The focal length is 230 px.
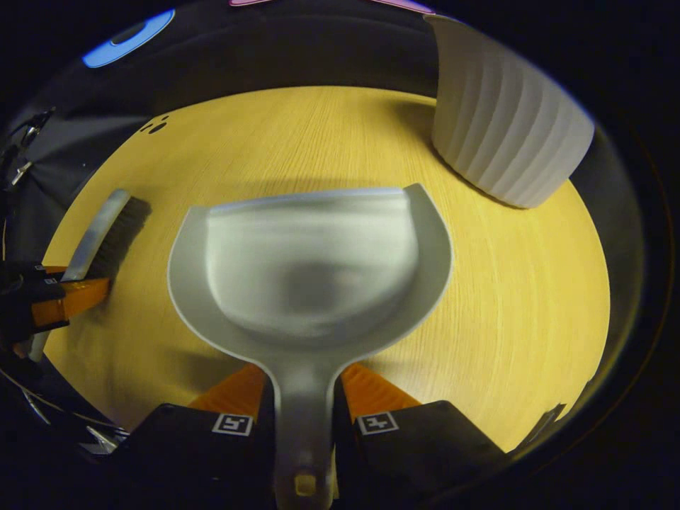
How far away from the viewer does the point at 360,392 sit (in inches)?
3.57

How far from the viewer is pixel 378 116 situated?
0.956 feet

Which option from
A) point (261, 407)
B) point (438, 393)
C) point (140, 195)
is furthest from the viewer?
point (140, 195)

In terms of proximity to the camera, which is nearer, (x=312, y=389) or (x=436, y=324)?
(x=312, y=389)

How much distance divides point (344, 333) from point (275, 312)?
51 mm

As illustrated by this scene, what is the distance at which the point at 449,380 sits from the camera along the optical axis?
0.13 m

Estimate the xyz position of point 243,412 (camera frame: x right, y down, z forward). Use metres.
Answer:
(-0.037, 0.075, 0.066)

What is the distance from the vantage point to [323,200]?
0.590 feet

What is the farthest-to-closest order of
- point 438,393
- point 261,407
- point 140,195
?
point 140,195, point 438,393, point 261,407

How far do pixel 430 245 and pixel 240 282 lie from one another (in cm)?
14.7

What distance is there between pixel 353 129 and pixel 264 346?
1.012 feet

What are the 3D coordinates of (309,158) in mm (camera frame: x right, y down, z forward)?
(-31, -127, 238)

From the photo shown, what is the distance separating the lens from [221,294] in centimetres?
15.5

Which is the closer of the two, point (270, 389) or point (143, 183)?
point (270, 389)

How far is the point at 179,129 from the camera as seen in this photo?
318 millimetres

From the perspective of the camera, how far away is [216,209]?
0.582 feet

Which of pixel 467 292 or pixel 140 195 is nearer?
pixel 467 292

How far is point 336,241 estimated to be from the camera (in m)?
0.18

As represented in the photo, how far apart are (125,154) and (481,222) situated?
2.268 ft

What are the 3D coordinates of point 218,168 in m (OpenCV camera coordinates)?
(-0.149, -0.128, 0.239)

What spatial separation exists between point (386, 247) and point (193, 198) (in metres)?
0.22

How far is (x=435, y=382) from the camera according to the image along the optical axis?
0.13 meters

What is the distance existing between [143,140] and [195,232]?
483 millimetres
